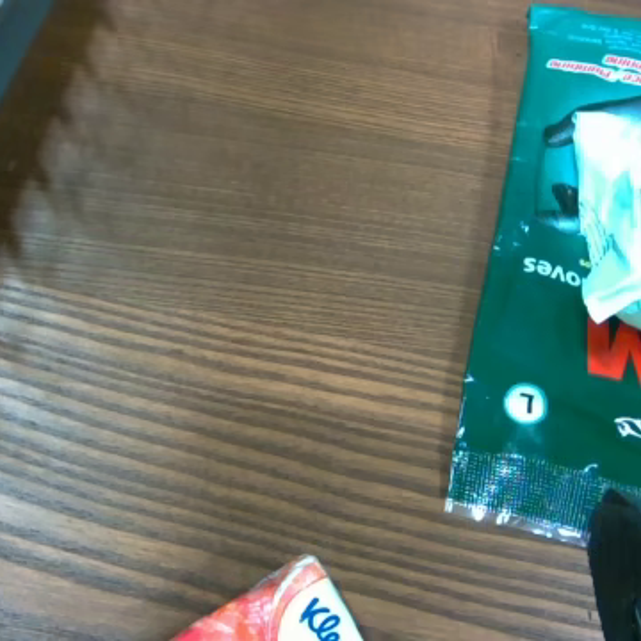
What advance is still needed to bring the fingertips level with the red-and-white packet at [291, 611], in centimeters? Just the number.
4.2
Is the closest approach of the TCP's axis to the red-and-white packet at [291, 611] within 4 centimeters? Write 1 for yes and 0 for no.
0
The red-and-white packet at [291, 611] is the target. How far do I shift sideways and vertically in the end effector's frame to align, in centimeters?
right: 0.1 / down: 7.6
